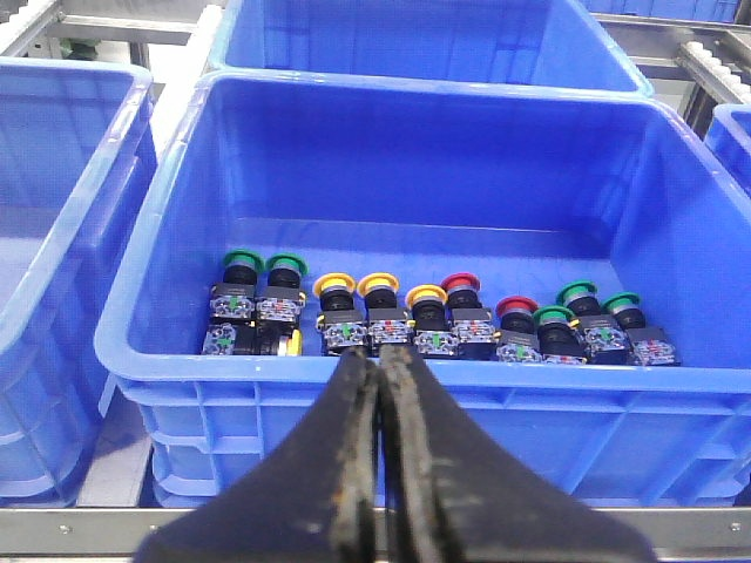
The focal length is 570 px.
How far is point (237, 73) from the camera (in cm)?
50.7
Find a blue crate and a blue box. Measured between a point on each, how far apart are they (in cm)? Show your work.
Blue crate: pixel (76, 147), depth: about 53.9 cm
Blue box: pixel (538, 190), depth: about 59.8 cm
Gap in the image plane: about 44.7 cm
Depth gap = 59.8 - 53.9 = 5.9 cm
Distance = sqrt(gap in the image plane^2 + depth gap^2) = sqrt(44.7^2 + 5.9^2) = 45.1 cm
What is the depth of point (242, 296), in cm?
48.7
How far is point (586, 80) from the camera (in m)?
0.676
